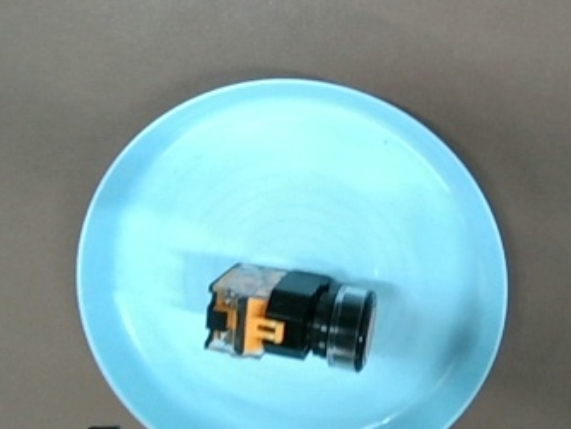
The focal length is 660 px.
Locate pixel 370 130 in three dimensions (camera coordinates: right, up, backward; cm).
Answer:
(3.5, 3.5, -27.3)

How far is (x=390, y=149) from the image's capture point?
0.273 meters

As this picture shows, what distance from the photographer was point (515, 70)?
0.269m

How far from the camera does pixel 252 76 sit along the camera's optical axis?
0.286m

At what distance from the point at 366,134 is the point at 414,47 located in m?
0.042

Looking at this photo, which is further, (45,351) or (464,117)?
(45,351)

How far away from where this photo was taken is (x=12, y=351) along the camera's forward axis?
0.335m

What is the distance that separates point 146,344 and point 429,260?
13.7 centimetres

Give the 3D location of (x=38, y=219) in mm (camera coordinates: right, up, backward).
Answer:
(-112, -2, -316)

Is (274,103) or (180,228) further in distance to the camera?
(180,228)

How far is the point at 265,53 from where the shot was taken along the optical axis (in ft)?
0.928

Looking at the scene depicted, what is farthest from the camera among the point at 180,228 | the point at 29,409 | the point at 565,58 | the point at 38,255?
the point at 29,409

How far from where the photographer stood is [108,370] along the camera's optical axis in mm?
307

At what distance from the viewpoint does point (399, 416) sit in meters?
0.304

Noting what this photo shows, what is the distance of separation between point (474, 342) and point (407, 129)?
0.326ft

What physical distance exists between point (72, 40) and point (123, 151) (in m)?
0.055

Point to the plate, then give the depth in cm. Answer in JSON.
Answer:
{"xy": [406, 192], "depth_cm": 27.9}

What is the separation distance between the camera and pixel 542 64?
0.874ft
